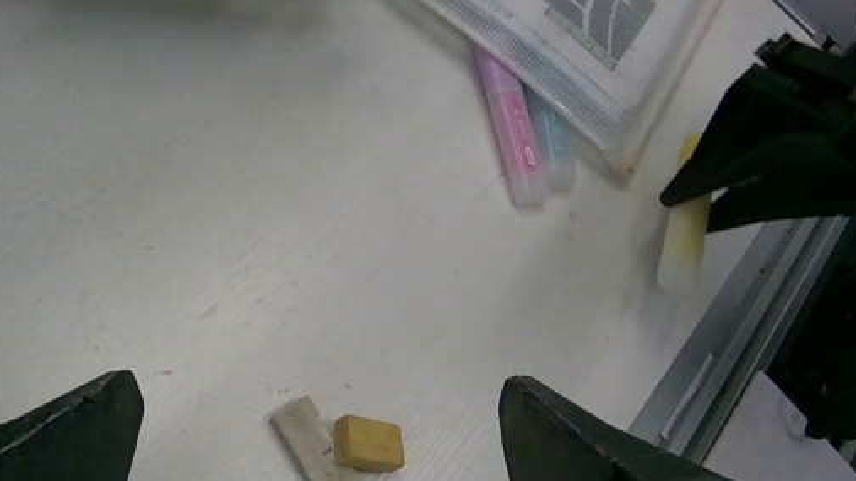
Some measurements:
How far left or right of the fingertips is the pink highlighter @ (x=509, y=120) in centimeters? Digits only. Positive means left.

-11

Would you say the pale strip @ (x=313, y=451) is less than 22 cm from the gripper's fingertips?

yes

How far left or right of the fingertips is the blue highlighter @ (x=544, y=140) in centimeters? Digits only. Use signs: + is left.

-13

Fingertips to the small yellow block @ (x=365, y=444): how far in centimeters? Digits only.

17

